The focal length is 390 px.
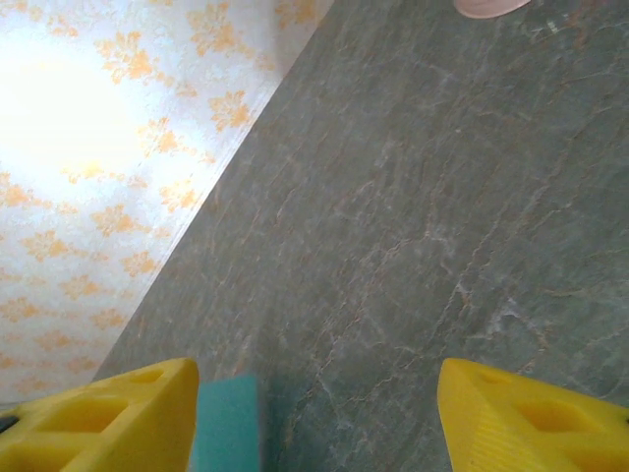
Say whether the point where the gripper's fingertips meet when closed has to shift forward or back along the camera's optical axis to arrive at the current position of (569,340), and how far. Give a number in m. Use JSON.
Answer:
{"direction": "forward", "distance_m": 0.099}

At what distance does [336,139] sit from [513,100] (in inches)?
6.38

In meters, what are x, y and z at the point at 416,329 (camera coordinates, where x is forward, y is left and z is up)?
(0.257, -0.065, -0.065)

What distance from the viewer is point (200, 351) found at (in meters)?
0.462

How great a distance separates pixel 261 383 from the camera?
363 millimetres

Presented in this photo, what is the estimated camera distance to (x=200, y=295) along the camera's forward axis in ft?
1.623

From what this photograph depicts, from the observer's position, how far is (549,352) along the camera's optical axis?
197mm

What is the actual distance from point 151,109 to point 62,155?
4.57 inches

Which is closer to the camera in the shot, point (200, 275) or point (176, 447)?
point (176, 447)

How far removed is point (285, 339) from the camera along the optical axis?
352mm

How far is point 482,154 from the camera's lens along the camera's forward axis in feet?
0.823

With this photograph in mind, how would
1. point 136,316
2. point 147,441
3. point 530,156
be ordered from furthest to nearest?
point 136,316
point 530,156
point 147,441

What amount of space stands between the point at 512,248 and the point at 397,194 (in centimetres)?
9.8

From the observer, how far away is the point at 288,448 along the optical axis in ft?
1.044

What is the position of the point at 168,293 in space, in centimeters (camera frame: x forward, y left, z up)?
(57.0, 22.3, -9.0)

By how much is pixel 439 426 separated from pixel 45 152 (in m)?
0.476

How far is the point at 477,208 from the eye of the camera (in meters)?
0.245

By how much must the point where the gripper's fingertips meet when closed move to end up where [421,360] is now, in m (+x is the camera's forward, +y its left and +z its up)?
(0.156, -0.067, -0.048)

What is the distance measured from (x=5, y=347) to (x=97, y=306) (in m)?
0.158

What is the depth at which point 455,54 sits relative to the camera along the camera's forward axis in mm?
285

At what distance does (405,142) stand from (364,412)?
20.5 centimetres

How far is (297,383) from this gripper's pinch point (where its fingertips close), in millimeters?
253

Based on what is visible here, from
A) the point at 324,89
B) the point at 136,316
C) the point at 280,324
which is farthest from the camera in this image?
the point at 136,316

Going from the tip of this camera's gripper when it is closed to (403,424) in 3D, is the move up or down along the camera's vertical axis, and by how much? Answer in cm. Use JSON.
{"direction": "down", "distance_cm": 8.9}

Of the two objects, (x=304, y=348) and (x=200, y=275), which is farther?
(x=200, y=275)

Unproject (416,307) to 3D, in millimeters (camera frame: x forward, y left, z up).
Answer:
(261, -66, -51)

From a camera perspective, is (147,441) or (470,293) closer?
(147,441)
